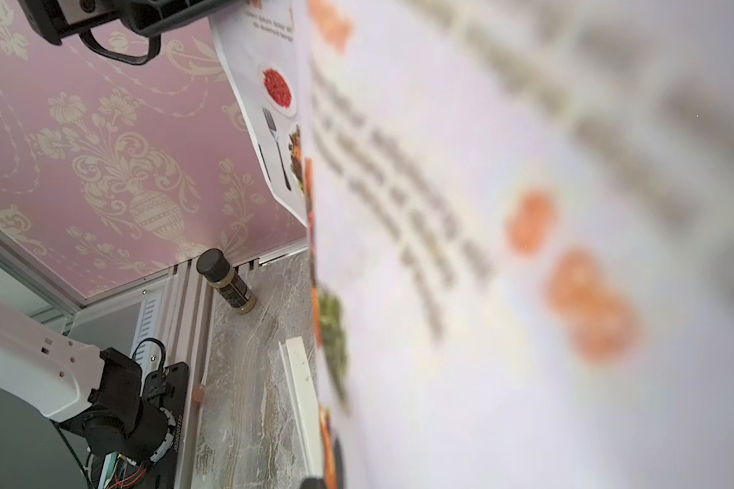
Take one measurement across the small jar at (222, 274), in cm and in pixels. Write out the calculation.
True size: about 11.0 cm
Opposite edges: (202, 253), (252, 307)
Apparent size = sqrt((252 - 202)^2 + (307 - 253)^2) = 74 px
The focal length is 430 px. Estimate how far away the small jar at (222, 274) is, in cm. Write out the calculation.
Distance = focal length * true size / apparent size = 430 * 11.0 / 74 = 63.9 cm
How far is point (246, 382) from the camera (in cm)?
57.7
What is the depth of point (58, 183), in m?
0.669
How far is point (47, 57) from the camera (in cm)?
54.3
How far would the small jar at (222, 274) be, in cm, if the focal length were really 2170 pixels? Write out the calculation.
Distance = focal length * true size / apparent size = 2170 * 11.0 / 74 = 322.6 cm
